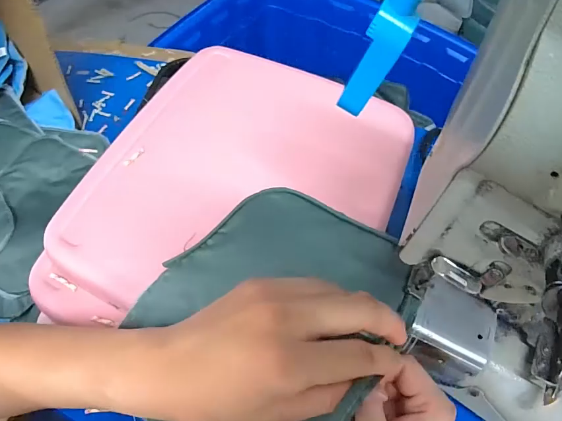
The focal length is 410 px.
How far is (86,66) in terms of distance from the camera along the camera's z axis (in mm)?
684

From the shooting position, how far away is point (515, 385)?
9.92 inches

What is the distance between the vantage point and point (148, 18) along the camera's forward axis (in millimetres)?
1961

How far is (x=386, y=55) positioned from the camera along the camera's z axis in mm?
150

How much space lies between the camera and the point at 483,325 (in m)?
0.26

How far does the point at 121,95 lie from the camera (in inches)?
24.87

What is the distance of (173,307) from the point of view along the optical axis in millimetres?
284
